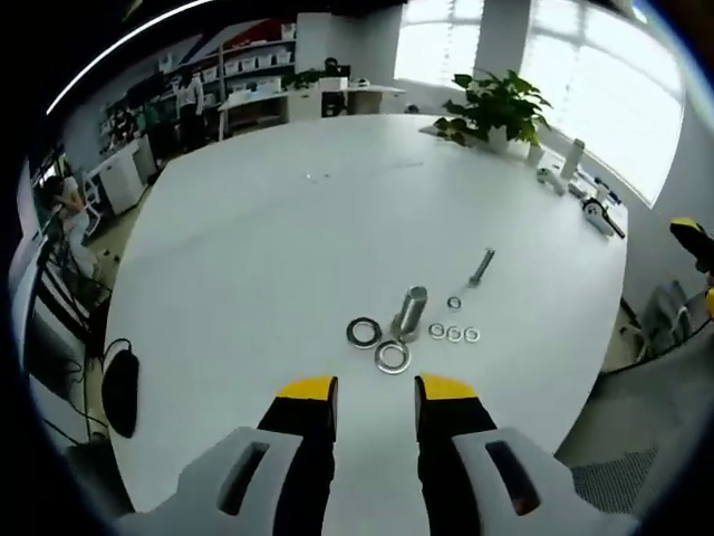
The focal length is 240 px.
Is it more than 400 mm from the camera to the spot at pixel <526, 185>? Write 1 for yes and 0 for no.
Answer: 1
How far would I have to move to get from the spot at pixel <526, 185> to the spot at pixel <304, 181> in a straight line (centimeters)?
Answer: 60.9 cm
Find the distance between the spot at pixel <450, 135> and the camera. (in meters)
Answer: 0.658 m
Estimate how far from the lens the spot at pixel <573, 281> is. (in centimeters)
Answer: 31.0 cm
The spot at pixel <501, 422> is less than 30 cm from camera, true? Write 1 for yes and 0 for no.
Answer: 1
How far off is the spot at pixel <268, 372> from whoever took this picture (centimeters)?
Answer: 19.8 cm
